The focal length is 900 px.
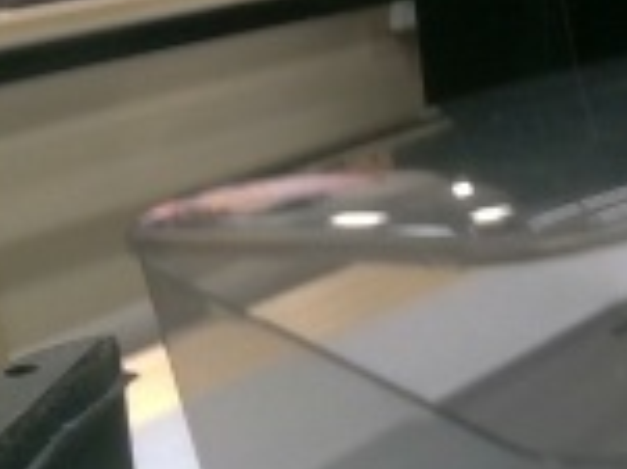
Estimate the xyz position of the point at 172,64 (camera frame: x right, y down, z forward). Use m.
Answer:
(-0.224, -0.274, 1.551)

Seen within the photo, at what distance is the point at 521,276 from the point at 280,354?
186 mm

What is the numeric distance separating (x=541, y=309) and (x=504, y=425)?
67 mm

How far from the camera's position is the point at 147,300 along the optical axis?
1616 millimetres

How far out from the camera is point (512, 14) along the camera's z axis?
1474 mm

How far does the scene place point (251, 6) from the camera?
47.00 inches

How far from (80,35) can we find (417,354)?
841 millimetres

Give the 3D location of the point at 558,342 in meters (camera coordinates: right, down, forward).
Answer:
(0.102, 0.045, 0.363)

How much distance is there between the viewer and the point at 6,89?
1406mm

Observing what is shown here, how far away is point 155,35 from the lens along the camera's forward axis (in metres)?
1.129

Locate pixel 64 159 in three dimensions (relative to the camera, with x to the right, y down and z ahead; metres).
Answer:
(-0.380, -0.111, 1.478)

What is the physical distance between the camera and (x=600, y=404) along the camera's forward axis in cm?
31.5

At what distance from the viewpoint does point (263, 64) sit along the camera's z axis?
165.1 cm

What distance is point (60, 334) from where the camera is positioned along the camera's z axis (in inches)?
60.35

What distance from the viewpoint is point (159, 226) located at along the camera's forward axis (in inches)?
9.77
